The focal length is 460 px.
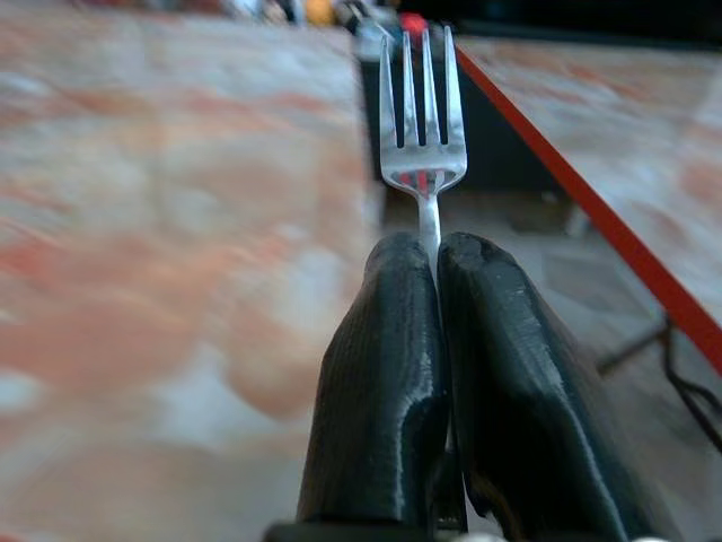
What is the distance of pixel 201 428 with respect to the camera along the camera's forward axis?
0.509ft

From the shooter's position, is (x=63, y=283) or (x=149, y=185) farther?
(x=149, y=185)

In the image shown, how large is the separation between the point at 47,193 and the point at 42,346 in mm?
138

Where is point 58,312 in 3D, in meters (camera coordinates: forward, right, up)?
(0.196, -0.131, -0.022)

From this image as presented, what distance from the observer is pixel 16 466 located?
140 millimetres

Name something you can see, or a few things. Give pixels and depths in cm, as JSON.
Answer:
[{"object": "fork", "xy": [424, 162], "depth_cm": 12.2}]

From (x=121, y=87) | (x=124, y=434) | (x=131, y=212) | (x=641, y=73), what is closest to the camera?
(x=124, y=434)

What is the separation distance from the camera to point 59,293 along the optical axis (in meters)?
0.206

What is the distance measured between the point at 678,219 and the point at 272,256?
279 mm

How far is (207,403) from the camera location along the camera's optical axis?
163 mm

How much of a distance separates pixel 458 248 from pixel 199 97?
437 mm

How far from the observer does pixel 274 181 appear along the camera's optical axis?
31.3cm

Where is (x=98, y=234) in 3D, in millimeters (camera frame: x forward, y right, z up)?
(246, -142, 16)

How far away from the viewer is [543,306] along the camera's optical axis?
0.066 meters

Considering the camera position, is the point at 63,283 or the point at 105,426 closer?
the point at 105,426

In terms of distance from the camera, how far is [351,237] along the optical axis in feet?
0.859

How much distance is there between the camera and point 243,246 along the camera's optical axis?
0.246 metres

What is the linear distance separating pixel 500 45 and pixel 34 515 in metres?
0.892
